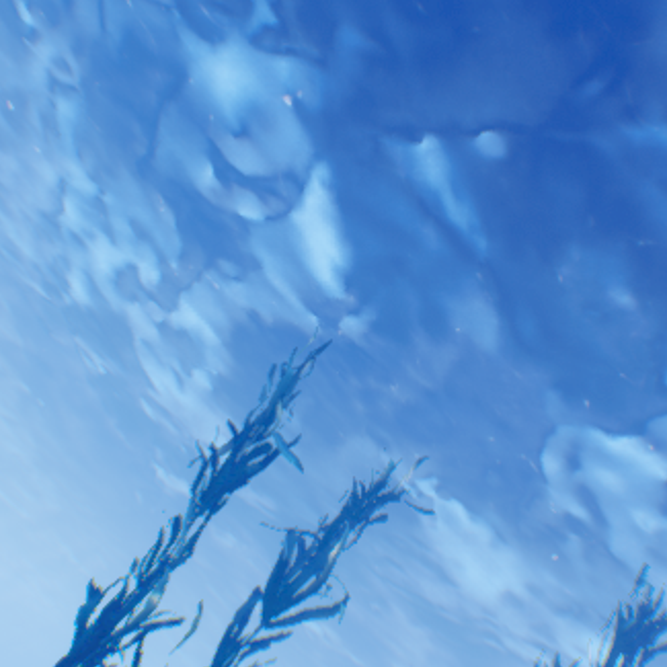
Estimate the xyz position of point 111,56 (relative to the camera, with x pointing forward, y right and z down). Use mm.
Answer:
(13033, -4413, -5578)

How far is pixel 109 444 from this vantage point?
2699cm

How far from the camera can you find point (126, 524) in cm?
3260

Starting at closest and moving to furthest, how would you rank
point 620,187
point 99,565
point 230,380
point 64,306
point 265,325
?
point 620,187, point 265,325, point 230,380, point 64,306, point 99,565

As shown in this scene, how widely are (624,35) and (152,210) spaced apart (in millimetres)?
11046

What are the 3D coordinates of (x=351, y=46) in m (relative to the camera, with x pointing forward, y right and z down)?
(9.92, 0.30, -4.47)

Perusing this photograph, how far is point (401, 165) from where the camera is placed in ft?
35.4

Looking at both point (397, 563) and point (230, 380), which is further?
point (397, 563)

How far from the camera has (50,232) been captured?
1893 cm

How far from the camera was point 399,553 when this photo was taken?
1924cm

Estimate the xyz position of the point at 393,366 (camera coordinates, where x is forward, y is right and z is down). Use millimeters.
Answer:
(14187, 1310, 667)

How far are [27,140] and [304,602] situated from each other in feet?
62.0

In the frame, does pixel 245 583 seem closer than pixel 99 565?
Yes

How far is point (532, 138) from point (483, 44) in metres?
1.50

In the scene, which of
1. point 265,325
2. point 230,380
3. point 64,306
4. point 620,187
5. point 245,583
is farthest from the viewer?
point 245,583

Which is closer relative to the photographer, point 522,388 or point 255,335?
point 522,388

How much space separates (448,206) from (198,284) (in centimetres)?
773

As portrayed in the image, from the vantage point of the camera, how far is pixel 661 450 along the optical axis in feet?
37.8

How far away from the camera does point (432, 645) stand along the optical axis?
21888mm

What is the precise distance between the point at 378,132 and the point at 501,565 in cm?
1146

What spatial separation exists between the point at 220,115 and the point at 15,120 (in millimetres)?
7050

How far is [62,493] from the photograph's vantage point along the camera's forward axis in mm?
35561

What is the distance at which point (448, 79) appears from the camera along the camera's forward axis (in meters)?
9.39
